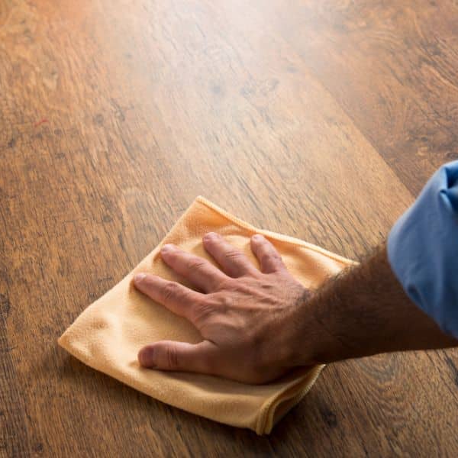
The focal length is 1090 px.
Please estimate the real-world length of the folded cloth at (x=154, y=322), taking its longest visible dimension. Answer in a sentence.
End to end, the folded cloth at (x=154, y=322) spans about 0.276 meters.
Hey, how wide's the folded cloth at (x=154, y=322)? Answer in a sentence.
The span of the folded cloth at (x=154, y=322) from edge to edge is 0.186 meters.
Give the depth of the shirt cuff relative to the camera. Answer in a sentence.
The shirt cuff has a depth from the camera of 0.761 meters.
